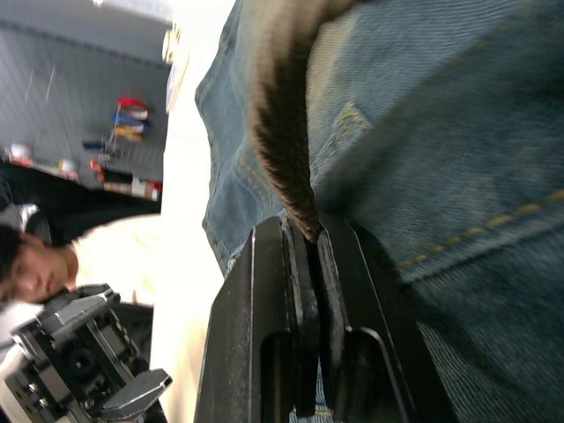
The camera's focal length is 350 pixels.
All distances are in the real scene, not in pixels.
point (489, 155)–point (486, 299) distance:
2.9 cm.
nearer to lens (point (9, 367) / point (513, 319)):
Point (513, 319).
straight-line distance point (500, 231) to point (307, 221):
3.8 cm.
